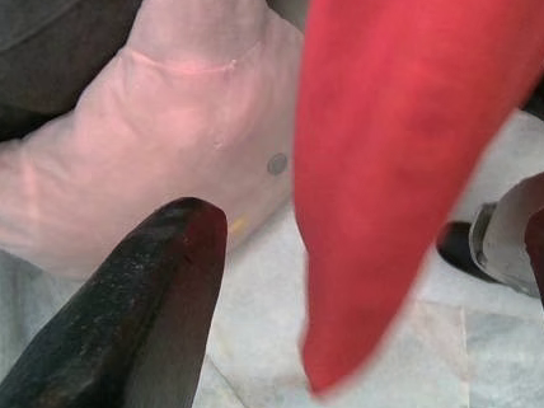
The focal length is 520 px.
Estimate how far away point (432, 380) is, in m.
0.73
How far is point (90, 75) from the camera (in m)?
0.52
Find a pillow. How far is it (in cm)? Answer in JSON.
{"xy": [187, 115], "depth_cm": 52.3}
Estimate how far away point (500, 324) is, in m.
0.72
